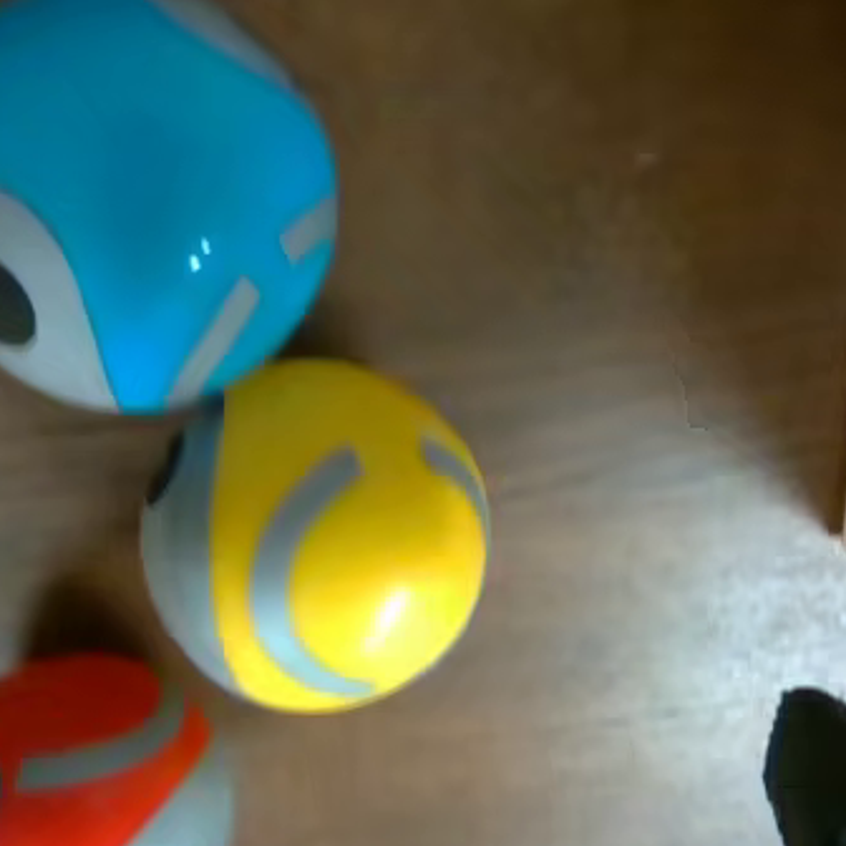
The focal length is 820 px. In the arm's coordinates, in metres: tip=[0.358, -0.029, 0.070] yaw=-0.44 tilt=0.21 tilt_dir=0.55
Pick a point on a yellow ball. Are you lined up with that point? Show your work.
Yellow ball: pixel (315, 512)
Spot straight below the gripper: (360, 620)
Error right in the image ≈ -0.005 m
Error up in the image ≈ 0.016 m
Image right, in the arm's axes = (cos(yaw), sin(yaw)) = (cos(-0.44), sin(-0.44)) = (0.905, -0.426)
Image up, in the arm's axes = (-sin(yaw), cos(yaw)) = (0.426, 0.905)
Move = error right × image right + error up × image up = -0.005 × (0.905, -0.426) + 0.016 × (0.426, 0.905) = (0.002, 0.017) m
Goal = tip + move = (0.358, -0.029) + (0.002, 0.017) = (0.360, -0.012) m
Length of the move = √(0.002² + 0.017²) = 0.017 m
Lined up (within 0.02 m)? 0.017 < 0.02, so yes
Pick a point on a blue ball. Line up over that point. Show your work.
Blue ball: pixel (119, 167)
Spot straight below the gripper: (360, 620)
Error right in the image ≈ -0.030 m
Error up in the image ≈ 0.063 m
Image right, in the arm's axes = (cos(yaw), sin(yaw)) = (cos(-0.44), sin(-0.44)) = (0.905, -0.426)
Image up, in the arm's axes = (-sin(yaw), cos(yaw)) = (0.426, 0.905)
Move = error right × image right + error up × image up = -0.030 × (0.905, -0.426) + 0.063 × (0.426, 0.905) = (0.000, 0.070) m
Goal = tip + move = (0.358, -0.029) + (0.000, 0.070) = (0.358, 0.041) m
Length of the move = √(0.000² + 0.070²) = 0.070 m
Lined up already (within 0.02 m)? 0.070 ≥ 0.02, so no
